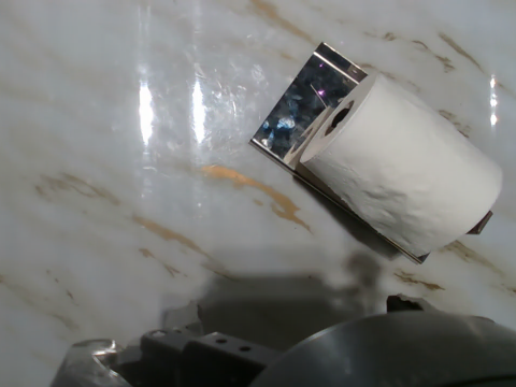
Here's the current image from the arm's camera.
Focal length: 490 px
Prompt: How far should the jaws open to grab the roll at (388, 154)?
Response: 12.0 cm

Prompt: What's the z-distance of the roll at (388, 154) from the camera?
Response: 31.3 cm

